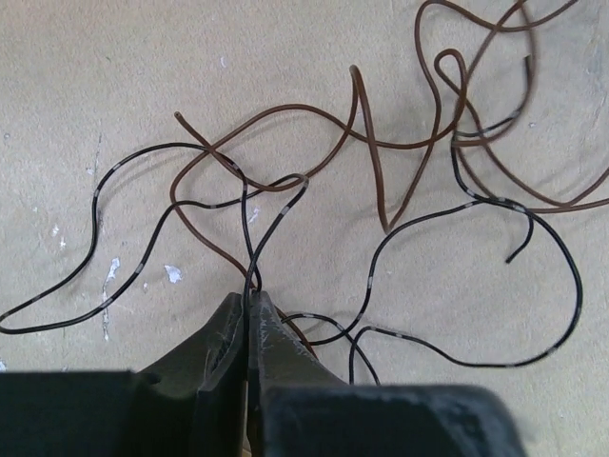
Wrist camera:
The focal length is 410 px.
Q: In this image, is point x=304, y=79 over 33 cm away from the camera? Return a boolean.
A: false
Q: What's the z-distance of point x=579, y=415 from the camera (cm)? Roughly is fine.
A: approximately 17 cm
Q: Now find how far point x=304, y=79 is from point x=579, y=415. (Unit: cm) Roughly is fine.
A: approximately 17 cm
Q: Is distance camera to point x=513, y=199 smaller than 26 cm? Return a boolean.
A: true
